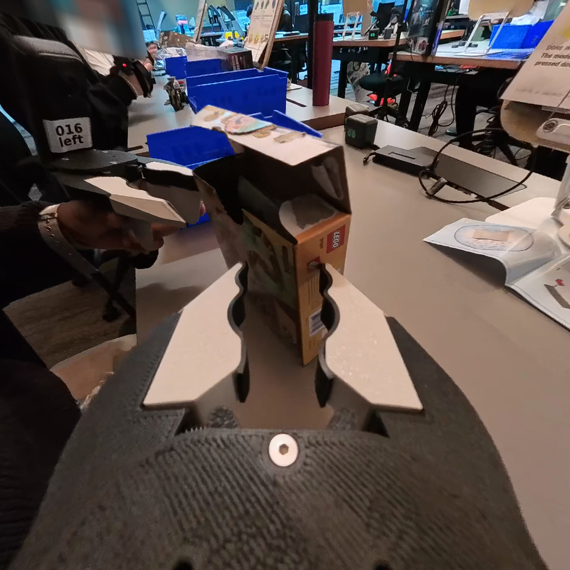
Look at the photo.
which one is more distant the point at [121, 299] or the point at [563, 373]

the point at [121, 299]

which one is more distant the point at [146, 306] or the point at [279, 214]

the point at [146, 306]

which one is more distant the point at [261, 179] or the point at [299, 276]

the point at [261, 179]

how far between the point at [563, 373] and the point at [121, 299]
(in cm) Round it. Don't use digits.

one hundred twenty-five centimetres

